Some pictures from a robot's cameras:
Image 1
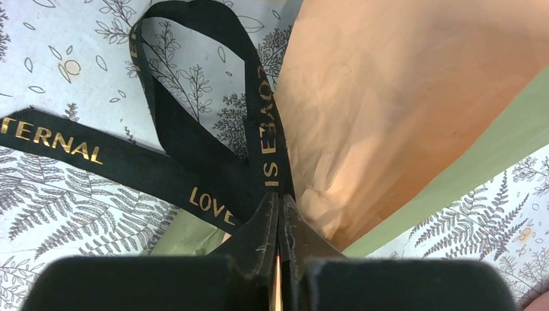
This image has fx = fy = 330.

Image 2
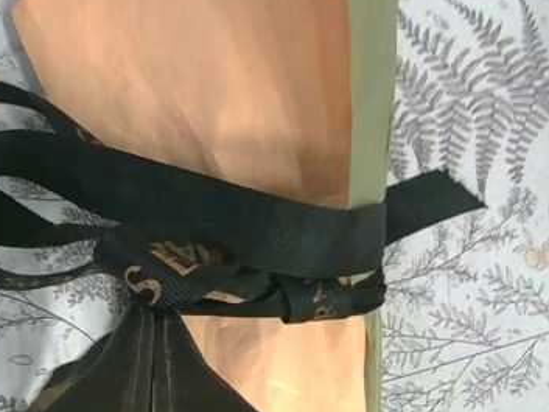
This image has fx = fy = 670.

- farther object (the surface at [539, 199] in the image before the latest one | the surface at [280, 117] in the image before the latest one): surface at [539, 199] in the image before the latest one
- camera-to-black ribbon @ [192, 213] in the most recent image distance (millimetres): 218
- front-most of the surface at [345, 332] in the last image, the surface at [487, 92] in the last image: surface at [345, 332] in the last image
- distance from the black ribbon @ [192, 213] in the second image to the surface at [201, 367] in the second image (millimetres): 120
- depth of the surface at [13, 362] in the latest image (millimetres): 252
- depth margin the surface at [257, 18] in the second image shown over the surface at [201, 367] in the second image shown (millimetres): 129
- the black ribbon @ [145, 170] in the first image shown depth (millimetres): 190
